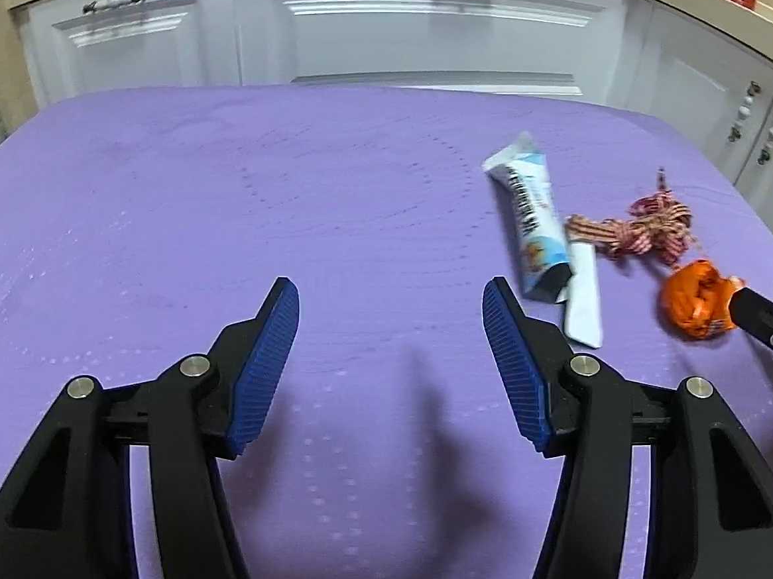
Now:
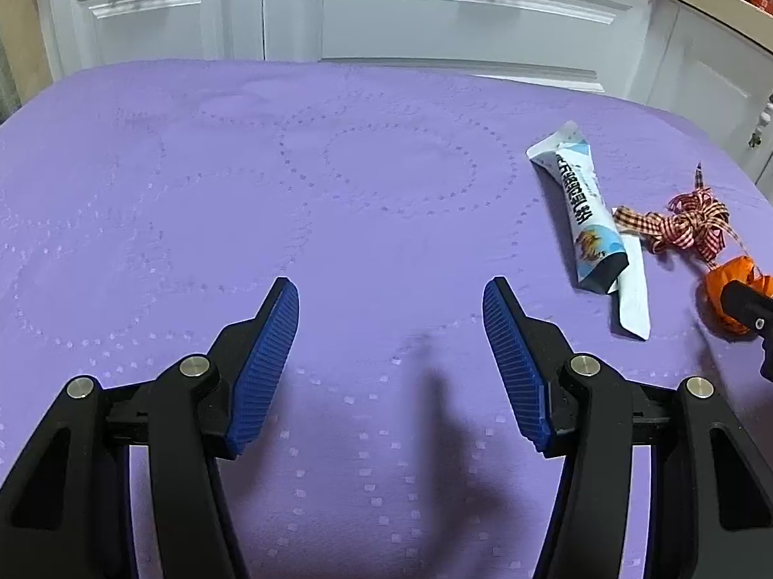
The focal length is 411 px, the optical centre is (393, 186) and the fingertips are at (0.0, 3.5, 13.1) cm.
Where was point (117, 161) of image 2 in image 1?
[94, 188]
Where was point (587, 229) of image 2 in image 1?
[531, 241]
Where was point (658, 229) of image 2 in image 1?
[614, 235]
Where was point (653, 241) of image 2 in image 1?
[609, 247]
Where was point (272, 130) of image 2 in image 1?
[236, 155]
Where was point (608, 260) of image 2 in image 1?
[551, 270]
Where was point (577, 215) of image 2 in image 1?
[524, 227]
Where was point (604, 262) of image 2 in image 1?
[549, 272]
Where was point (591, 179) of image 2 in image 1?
[544, 189]
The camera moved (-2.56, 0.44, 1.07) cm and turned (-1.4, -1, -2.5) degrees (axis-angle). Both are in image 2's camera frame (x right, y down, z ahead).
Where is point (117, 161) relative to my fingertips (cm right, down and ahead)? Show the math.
Same point in image 1: (94, 188)
Lens distortion: too large to triangulate
Estimated depth ≈ 24.5 cm
Right of the camera ≈ -19.7 cm
Down from the camera ≈ -1.8 cm
Offset = (right, down, depth) - fingertips = (-19.7, -1.8, 24.5) - (0.0, 3.5, 13.1) = (-19.7, -5.3, 11.4) cm
Would the fingertips close on that exact spot? no
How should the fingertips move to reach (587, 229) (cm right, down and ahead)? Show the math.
Same point in image 1: (531, 241)
Lens distortion: too large to triangulate
Estimated depth ≈ 20.0 cm
Right of the camera ≈ 10.3 cm
Down from the camera ≈ 2.3 cm
Offset = (right, down, depth) - fingertips = (10.3, 2.3, 20.0) - (0.0, 3.5, 13.1) = (10.3, -1.2, 6.9) cm
Would the fingertips close on that exact spot? no
